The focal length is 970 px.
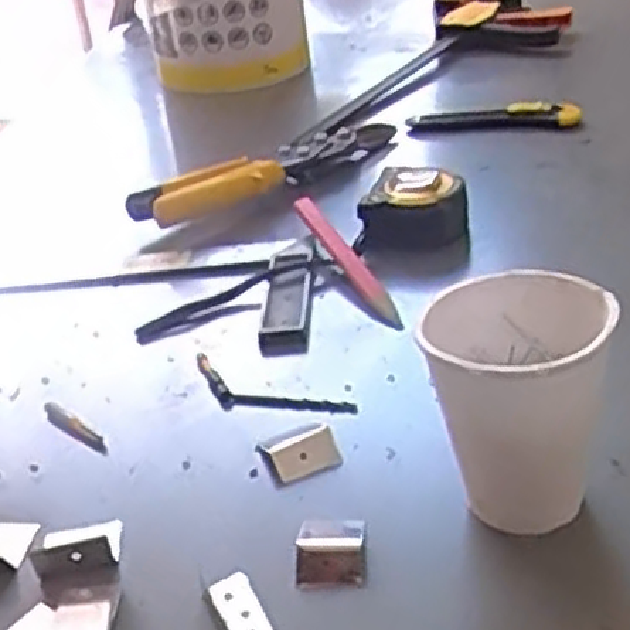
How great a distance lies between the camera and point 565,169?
28.79 inches

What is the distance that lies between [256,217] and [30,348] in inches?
7.68

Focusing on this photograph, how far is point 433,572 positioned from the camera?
40.0 centimetres

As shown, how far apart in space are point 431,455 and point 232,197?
0.33 metres

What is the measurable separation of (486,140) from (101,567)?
0.51 m

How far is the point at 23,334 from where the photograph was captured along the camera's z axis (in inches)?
24.43

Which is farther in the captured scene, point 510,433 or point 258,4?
point 258,4

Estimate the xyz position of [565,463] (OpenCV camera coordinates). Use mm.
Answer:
(101, 60, 392)

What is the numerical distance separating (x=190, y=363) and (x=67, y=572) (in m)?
0.16

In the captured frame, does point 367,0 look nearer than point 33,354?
No

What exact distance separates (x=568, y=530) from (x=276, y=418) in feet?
0.52

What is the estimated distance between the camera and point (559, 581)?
15.08 inches

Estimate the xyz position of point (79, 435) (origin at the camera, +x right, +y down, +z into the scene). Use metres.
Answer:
(-0.120, 0.061, 0.508)

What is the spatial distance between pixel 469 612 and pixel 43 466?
0.23 meters

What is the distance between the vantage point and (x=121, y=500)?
46.5 cm

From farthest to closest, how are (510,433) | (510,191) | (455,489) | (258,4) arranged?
1. (258,4)
2. (510,191)
3. (455,489)
4. (510,433)

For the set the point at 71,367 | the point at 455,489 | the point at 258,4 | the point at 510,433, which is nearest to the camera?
the point at 510,433

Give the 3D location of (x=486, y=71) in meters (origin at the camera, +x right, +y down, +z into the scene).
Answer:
(0.189, -0.268, 1.050)

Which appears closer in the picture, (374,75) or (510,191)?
(510,191)

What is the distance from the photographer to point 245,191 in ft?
2.37

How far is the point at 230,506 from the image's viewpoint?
451mm

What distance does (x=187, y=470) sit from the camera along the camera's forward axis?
0.47 m

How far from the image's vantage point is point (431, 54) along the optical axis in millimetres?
1121
